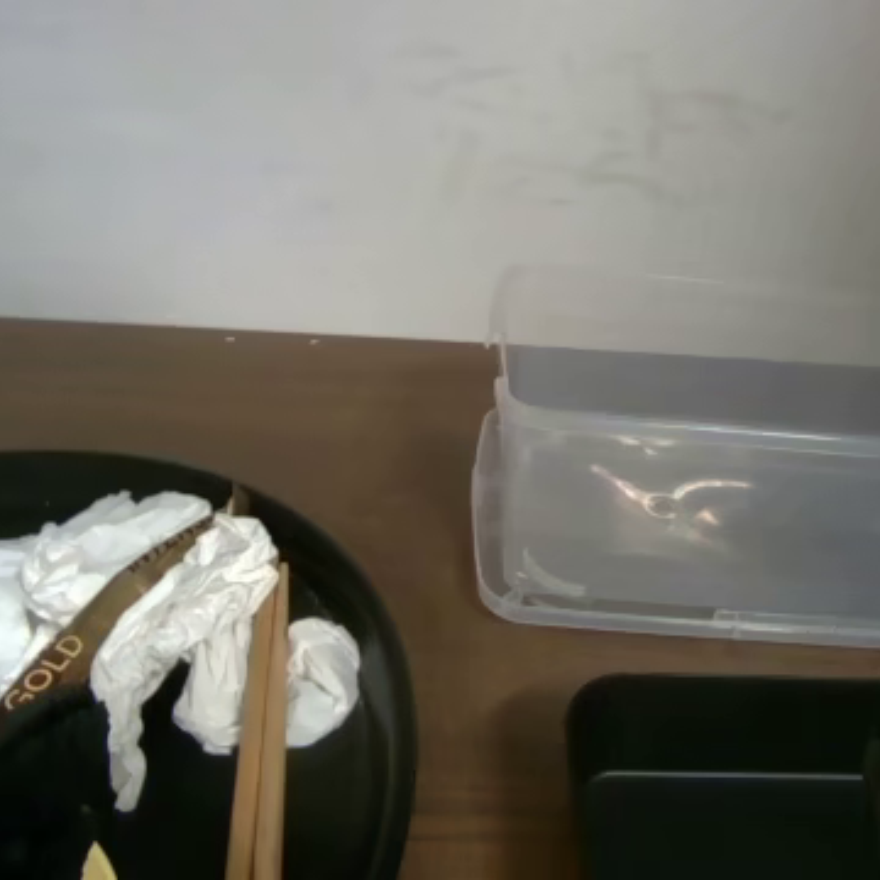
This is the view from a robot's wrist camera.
1. Is the gripper currently to the right of the chopstick near column 262, row 737, so that it must move left?
[A] No [B] Yes
[B]
2. How far ahead of the fingertips, along the approach axis, is the chopstick near column 262, row 737?
[A] 35.5 cm [B] 21.3 cm [C] 12.8 cm
[C]
3. Would you say the end effector should go up or down, in its camera view, to point directly at the chopstick near column 262, row 737?
[A] down [B] up
[A]
